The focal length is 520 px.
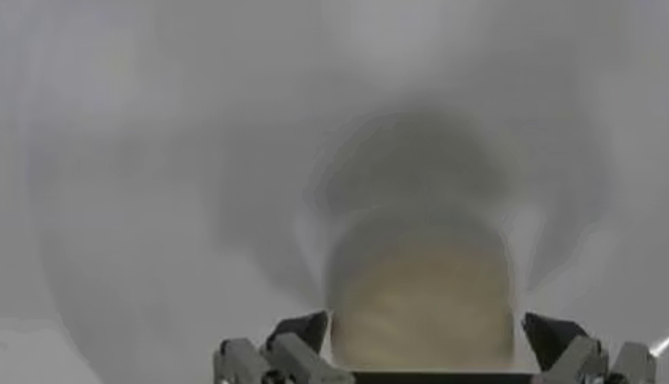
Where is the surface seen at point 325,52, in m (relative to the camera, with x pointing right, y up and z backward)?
(-0.004, 0.064, -0.244)

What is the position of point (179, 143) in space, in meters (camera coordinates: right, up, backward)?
(-0.069, 0.022, -0.244)

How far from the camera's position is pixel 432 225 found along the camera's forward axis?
0.823ft

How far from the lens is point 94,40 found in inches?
9.45

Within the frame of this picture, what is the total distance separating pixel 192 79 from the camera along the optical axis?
9.61 inches

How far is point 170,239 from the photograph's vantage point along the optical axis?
0.245 m

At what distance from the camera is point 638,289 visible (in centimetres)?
23.7

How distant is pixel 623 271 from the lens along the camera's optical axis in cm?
23.8

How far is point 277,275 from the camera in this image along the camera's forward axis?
24.3 cm

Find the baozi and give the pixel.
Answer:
(418, 280)

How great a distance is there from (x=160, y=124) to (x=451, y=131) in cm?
13.3

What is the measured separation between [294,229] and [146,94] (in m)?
0.089

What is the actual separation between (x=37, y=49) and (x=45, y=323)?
122 millimetres

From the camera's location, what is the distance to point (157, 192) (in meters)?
0.245

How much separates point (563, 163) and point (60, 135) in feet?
0.755
